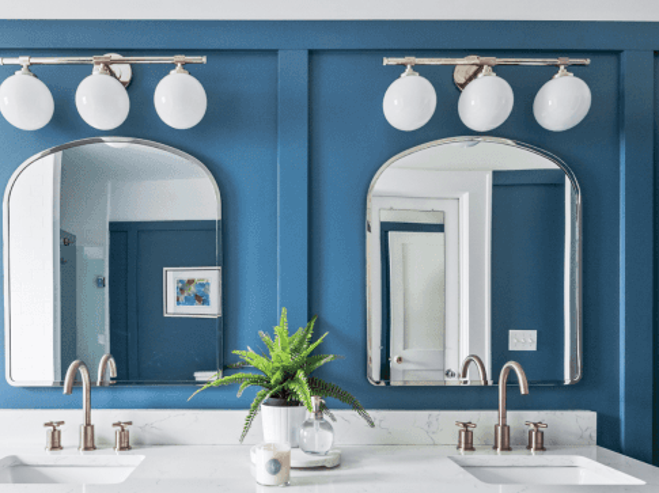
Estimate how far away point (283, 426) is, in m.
1.918
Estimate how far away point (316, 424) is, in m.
1.875
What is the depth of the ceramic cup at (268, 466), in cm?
167.4
